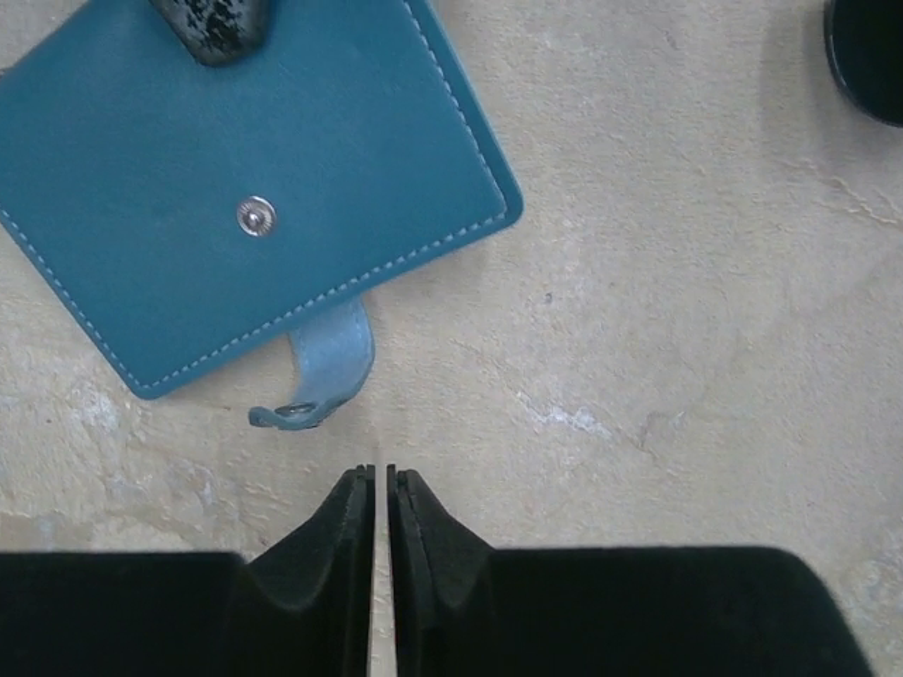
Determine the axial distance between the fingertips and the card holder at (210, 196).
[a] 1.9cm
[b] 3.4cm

[b] 3.4cm

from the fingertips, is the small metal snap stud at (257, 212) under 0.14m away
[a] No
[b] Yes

[b] Yes

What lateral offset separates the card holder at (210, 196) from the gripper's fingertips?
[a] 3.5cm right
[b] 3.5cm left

[b] 3.5cm left

